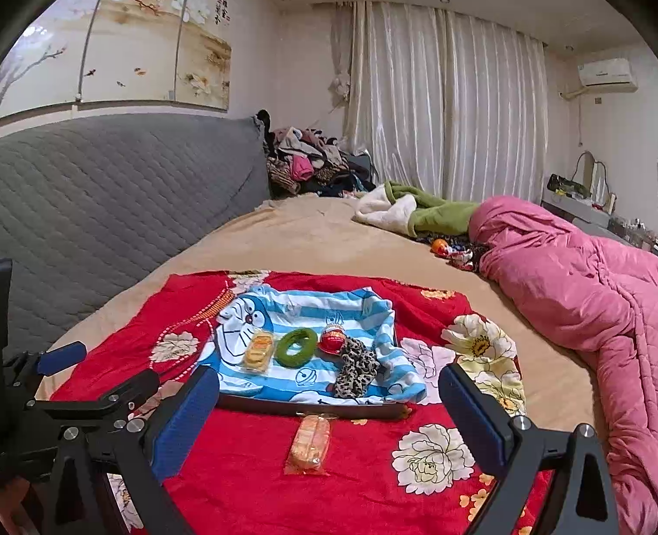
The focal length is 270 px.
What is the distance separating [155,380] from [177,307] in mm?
463

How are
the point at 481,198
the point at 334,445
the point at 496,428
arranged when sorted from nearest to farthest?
the point at 496,428
the point at 334,445
the point at 481,198

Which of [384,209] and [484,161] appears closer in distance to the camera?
[384,209]

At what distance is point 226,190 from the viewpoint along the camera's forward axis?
128.4 cm

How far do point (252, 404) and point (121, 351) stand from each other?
30.2cm

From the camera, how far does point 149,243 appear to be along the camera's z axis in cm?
79.2

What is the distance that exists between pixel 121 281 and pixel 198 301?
36.2 centimetres

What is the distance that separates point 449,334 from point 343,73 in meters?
2.703

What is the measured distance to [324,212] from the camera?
4.473 ft

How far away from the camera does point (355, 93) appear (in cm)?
221.3

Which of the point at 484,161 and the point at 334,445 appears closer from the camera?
the point at 334,445

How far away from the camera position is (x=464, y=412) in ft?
0.261

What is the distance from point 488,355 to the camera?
0.392 metres

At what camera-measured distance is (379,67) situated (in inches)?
80.17

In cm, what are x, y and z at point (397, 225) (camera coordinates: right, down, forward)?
(27.7, -17.2, 105.4)

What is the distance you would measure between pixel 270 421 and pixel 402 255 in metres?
0.683

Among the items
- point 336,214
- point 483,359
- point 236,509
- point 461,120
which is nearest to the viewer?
point 236,509

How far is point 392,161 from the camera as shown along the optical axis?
7.930 feet

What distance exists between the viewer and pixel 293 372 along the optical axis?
408mm

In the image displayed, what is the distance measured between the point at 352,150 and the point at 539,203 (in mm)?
2172

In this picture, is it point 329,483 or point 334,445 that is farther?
point 334,445

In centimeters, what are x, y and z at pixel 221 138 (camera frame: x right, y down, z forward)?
(-58.1, -71.5, 125.5)

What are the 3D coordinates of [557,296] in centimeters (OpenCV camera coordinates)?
(52.0, 5.2, 44.2)
